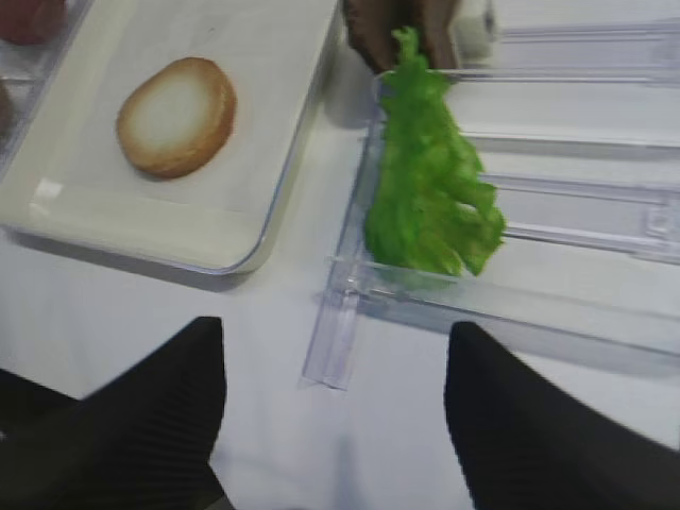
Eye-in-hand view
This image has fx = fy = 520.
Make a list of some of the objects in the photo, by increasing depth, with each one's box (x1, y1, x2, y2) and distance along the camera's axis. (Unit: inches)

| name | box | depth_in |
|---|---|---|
| green lettuce leaf | [364, 29, 506, 276] | 9.6 |
| bread bun | [117, 57, 237, 178] | 14.8 |
| white tray | [0, 0, 340, 274] | 16.5 |
| bread bun | [0, 82, 13, 136] | 18.4 |

